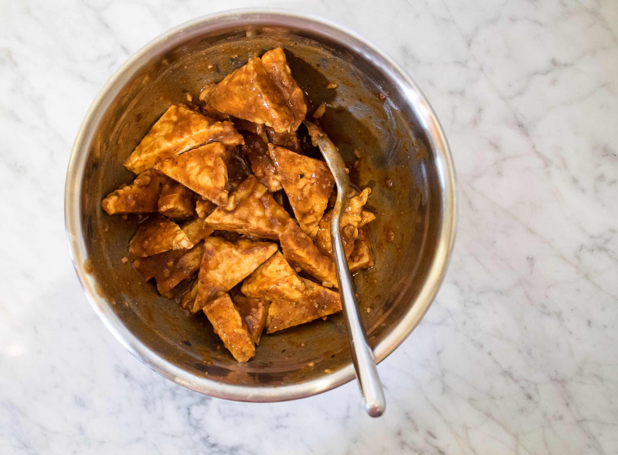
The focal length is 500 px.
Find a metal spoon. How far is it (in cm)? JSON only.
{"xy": [345, 283], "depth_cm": 28.4}
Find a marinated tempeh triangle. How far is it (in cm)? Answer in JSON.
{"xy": [179, 136], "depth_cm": 30.4}
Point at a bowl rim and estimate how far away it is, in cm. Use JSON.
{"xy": [80, 243], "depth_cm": 27.2}
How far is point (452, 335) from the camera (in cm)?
37.6
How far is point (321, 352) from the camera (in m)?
0.308
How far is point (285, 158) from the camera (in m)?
0.316
